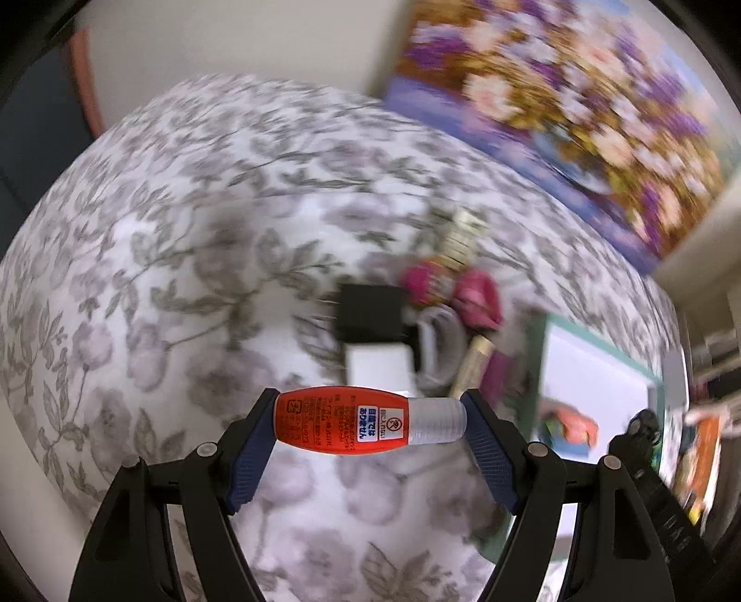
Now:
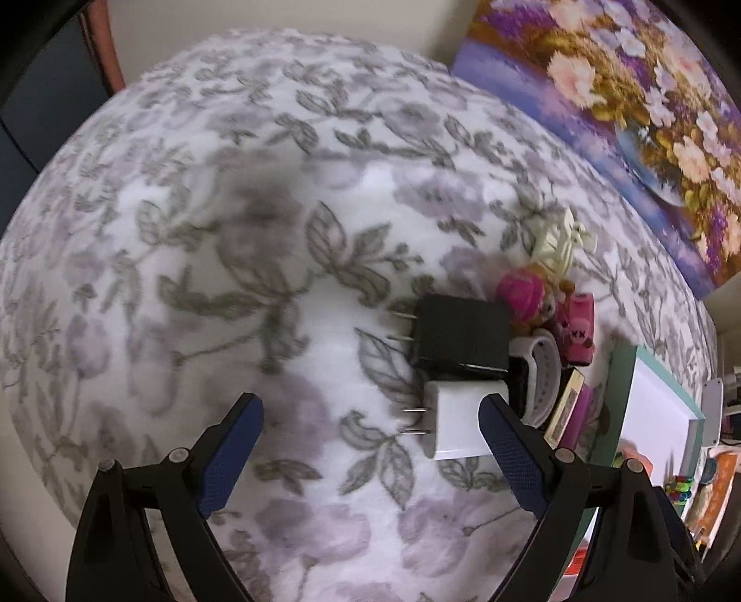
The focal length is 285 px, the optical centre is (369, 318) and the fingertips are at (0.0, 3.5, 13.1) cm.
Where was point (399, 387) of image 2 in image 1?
[326, 355]
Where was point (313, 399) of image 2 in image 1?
[264, 367]
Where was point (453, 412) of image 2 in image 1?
[365, 372]
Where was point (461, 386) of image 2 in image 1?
[370, 350]
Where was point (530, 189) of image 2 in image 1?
[442, 199]
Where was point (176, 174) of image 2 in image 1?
[161, 212]
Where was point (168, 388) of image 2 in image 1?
[158, 368]
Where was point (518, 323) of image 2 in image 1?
[417, 301]
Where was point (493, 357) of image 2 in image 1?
[389, 324]
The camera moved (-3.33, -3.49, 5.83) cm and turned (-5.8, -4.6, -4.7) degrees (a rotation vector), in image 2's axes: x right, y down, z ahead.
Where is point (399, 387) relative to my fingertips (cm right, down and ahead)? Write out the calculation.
Match in image 1: (326, 355)
Lens distortion: small
Corrected for the turn = (326, 355) rotated by (5.8, 4.6, 4.7) degrees = (348, 323)
Disparity in y = 323 − 387 = -64 px
Pixels from centre = 323 − 318 = 5 px
Depth = (focal length × move down − pixels from centre × move ahead) / disparity = (285 × (-3.49) − 5 × 5.83) / (-64) = (-994.65 − 29.15) / (-64) = -1023.8 / (-64) = 16.0 cm
Right of the camera = (x − centre x) × depth / focal length = (399 − 369) × 16.0 / 285 = 1.7 cm
Down from the camera = (y − centre y) × depth / focal length = (387 − 318) × 16.0 / 285 = 3.9 cm
From the fingertips = (right, down, depth) − fingertips = (1.7, 3.9, 16.0) − (0.0, 3.5, 13.1) = (1.7, 0.4, 2.9) cm
Between the fingers? no
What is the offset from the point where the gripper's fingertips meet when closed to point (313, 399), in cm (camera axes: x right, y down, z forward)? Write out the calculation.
Match in image 1: (264, 367)
Lens distortion: small
Corrected for the turn = (264, 367) rotated by (5.8, 4.6, 4.7) degrees = (288, 329)
Disparity in y = 329 − 399 = -70 px
Pixels from centre = 329 − 318 = 11 px
Depth = (focal length × move down − pixels from centre × move ahead) / disparity = (285 × (-3.49) − 11 × 5.83) / (-70) = (-994.65 − 64.13) / (-70) = -1058.78 / (-70) = 15.1 cm
Right of the camera ≈ -3.1 cm
Down from the camera ≈ 4.5 cm
From the fingertips = (right, down, depth) − fingertips = (-3.1, 4.5, 15.1) − (0.0, 3.5, 13.1) = (-3.1, 1.0, 2.0) cm
Between the fingers? no
